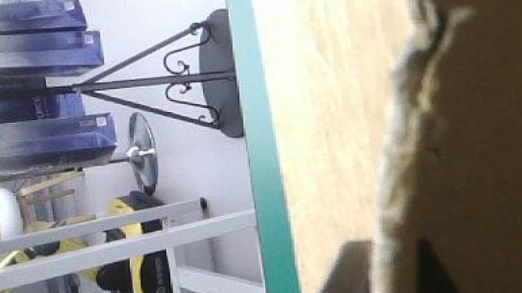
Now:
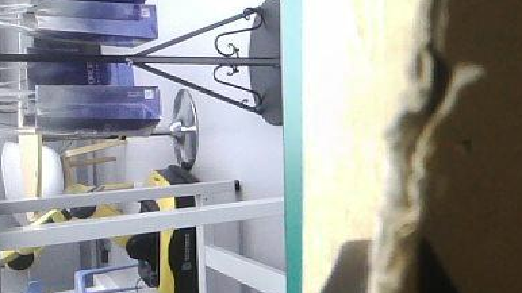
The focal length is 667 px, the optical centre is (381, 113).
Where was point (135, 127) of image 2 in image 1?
[91, 157]
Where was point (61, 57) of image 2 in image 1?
[5, 94]
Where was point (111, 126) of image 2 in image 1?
[66, 158]
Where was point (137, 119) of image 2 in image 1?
[92, 148]
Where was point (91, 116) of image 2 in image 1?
[44, 151]
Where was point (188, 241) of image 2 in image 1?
[160, 265]
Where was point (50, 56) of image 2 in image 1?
out of view
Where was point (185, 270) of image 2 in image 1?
out of view
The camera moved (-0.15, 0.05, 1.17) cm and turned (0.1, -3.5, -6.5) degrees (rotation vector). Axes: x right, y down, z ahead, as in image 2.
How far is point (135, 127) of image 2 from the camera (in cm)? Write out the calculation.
In image 1: (91, 157)
Lens distortion: small
Corrected for the turn = (91, 157) rotated by (-0.1, 3.5, 6.5) degrees = (135, 127)
Parallax in x = 135 - 135 = 0 px, too small to triangulate
Depth by eye: about 215.6 cm
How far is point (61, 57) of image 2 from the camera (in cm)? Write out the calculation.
In image 1: (5, 94)
Lens distortion: small
Corrected for the turn = (5, 94) rotated by (-0.1, 3.5, 6.5) degrees = (61, 57)
Parallax in x = 61 - 61 = 0 px, too small to triangulate
Depth by eye: about 215.8 cm
